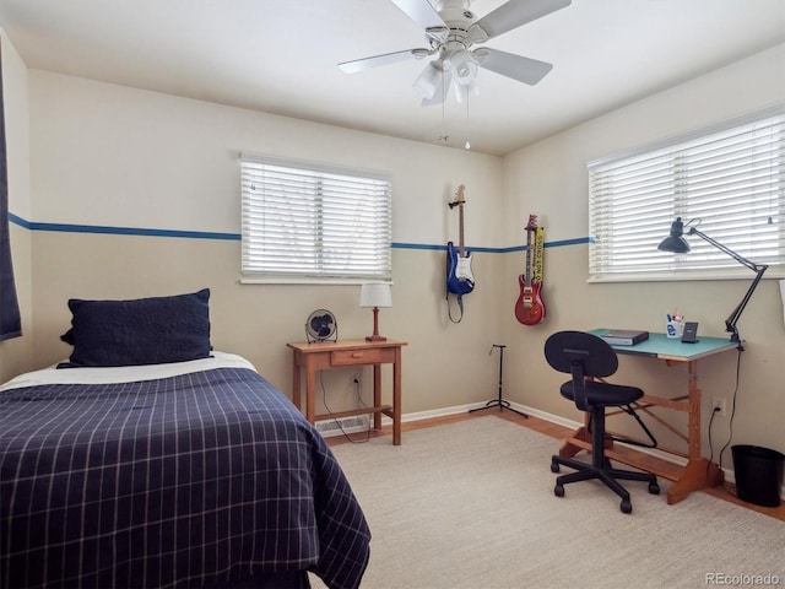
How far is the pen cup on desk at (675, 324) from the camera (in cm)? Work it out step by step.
Endpoints: (675, 314), (675, 338)
Actual size ≈ 15.0 cm
Apparent size = 338 - 314 = 24 px
Focal length ≈ 410 px
Distance = focal length × actual size / apparent size = 410 × 15.0 / 24 = 256.2 cm
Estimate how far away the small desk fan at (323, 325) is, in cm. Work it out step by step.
Endpoints: (321, 308), (321, 341)
Actual size ≈ 24.6 cm
Apparent size = 341 - 308 = 33 px
Distance = focal length × actual size / apparent size = 410 × 24.6 / 33 = 305.6 cm
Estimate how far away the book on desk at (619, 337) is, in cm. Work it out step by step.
Endpoints: (595, 334), (649, 336)
Actual size ≈ 32.0 cm
Apparent size = √((649 - 595)² + (336 - 334)²) = 54 px
Distance = focal length × actual size / apparent size = 410 × 32.0 / 54 = 243.0 cm
